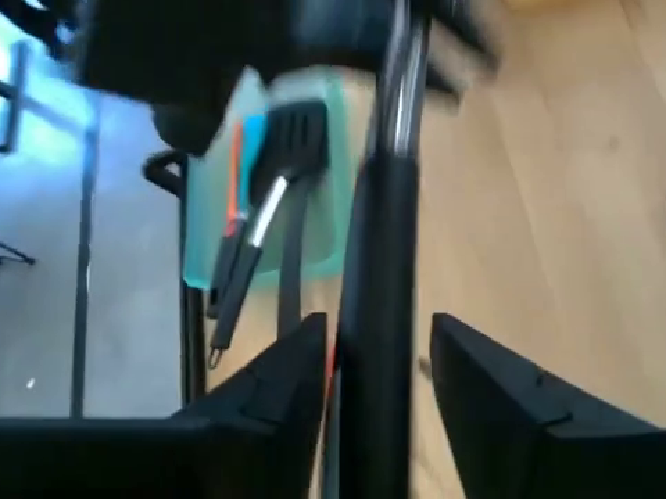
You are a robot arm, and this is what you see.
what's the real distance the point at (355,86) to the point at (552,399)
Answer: about 53.4 cm
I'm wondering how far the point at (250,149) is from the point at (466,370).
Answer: about 52.0 cm
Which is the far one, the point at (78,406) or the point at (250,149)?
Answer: the point at (78,406)
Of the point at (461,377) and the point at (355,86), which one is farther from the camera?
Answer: the point at (355,86)
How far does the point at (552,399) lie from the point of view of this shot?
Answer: about 6.4 cm
